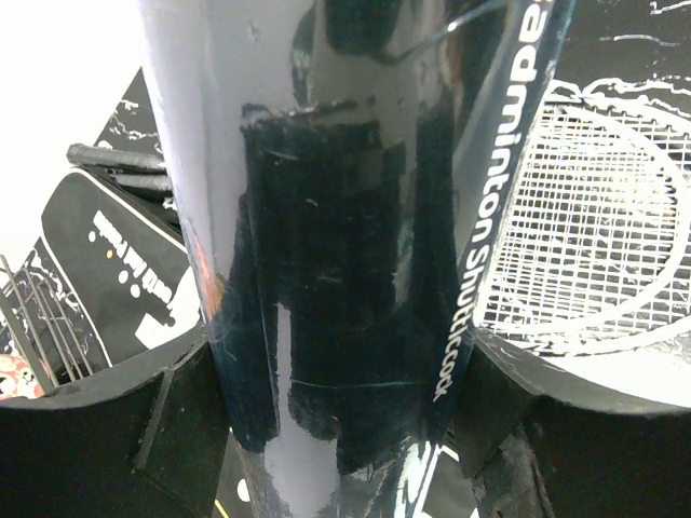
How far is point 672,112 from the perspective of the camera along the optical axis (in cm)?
30.3

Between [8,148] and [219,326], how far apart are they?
1.880ft

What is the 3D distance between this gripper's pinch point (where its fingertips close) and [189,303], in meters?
0.287

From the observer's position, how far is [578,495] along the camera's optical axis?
65 millimetres

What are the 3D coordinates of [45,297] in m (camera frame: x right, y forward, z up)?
(-0.370, 0.511, -0.042)

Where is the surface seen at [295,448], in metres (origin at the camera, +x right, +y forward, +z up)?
(-0.013, 0.104, -0.046)

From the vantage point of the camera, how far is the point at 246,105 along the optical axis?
0.065 meters

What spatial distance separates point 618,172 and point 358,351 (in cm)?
30.5

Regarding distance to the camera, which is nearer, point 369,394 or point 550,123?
point 369,394

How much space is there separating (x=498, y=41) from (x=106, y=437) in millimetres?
85

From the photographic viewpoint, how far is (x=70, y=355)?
1.449 feet

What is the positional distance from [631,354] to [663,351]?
1.8 cm

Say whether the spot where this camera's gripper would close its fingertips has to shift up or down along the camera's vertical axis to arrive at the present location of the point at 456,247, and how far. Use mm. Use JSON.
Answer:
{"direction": "up", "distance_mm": 22}

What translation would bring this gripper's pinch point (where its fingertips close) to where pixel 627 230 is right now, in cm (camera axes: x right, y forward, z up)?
(19.8, 14.2, 4.2)

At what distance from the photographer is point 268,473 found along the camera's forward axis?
0.374 feet

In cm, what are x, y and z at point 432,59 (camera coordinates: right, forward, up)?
(1.2, 6.1, 2.9)

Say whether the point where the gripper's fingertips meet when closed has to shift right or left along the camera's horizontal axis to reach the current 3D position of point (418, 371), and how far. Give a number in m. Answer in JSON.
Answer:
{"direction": "right", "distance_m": 0.018}

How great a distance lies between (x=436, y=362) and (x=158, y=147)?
0.518 m

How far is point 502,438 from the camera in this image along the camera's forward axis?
3.60 inches

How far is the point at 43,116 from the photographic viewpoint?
20.34 inches

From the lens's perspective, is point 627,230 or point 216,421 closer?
point 216,421

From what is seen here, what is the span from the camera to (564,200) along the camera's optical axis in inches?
12.34

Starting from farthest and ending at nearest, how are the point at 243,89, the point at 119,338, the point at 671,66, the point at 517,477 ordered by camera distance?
the point at 119,338, the point at 671,66, the point at 517,477, the point at 243,89

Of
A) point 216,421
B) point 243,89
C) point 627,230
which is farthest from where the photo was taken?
point 627,230

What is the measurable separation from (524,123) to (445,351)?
0.051 m

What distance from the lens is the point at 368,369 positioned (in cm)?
9.0
